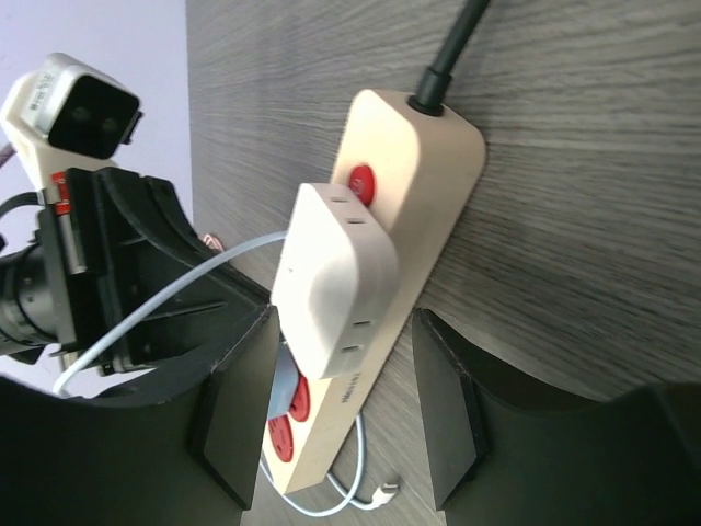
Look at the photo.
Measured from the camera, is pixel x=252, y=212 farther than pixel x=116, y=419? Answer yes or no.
Yes
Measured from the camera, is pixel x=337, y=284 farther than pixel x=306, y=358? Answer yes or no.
No
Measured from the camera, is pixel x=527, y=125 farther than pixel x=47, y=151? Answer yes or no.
No
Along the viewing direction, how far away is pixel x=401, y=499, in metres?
0.207m
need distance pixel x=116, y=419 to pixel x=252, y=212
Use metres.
0.332m
